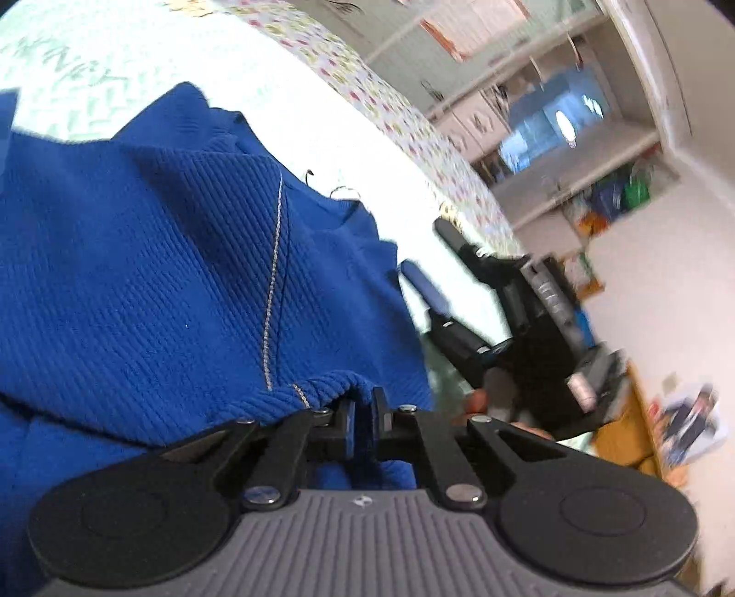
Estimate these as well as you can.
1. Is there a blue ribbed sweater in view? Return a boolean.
true
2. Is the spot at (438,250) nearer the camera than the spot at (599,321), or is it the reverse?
the spot at (438,250)
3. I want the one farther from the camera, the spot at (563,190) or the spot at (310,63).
the spot at (563,190)
